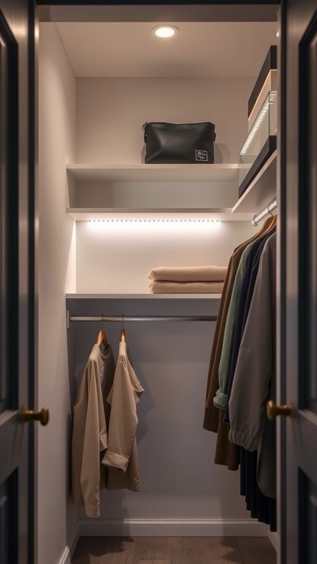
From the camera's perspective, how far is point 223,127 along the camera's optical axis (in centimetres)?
294

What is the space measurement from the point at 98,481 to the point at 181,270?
112 centimetres

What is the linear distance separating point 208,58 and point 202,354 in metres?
1.60

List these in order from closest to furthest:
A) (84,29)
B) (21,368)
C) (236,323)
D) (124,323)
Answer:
(21,368), (236,323), (84,29), (124,323)

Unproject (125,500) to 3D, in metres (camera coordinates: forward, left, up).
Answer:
(2.91, 0.18, -1.23)

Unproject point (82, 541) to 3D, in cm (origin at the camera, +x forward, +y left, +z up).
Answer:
(281, 41, -141)

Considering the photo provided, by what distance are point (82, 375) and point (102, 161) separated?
121 centimetres

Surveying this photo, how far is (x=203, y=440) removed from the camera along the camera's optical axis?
295 centimetres

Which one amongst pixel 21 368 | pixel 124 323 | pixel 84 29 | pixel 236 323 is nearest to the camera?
pixel 21 368

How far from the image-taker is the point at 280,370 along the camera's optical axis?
131cm

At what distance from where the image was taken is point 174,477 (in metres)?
2.94

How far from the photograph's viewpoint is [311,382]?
109 centimetres

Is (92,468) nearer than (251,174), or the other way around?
(251,174)

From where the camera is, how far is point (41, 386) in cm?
200

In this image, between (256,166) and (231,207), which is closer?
(256,166)

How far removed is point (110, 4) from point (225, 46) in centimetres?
142

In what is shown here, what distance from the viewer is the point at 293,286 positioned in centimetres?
119

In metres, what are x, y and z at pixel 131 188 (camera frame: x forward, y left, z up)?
(2.95, 0.15, 0.54)

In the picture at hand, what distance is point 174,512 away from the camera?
115 inches

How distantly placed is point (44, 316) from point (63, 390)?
1.90 feet

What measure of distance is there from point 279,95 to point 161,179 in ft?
5.29

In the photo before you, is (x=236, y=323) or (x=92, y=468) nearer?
(x=236, y=323)

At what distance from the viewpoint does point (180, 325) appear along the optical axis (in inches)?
116
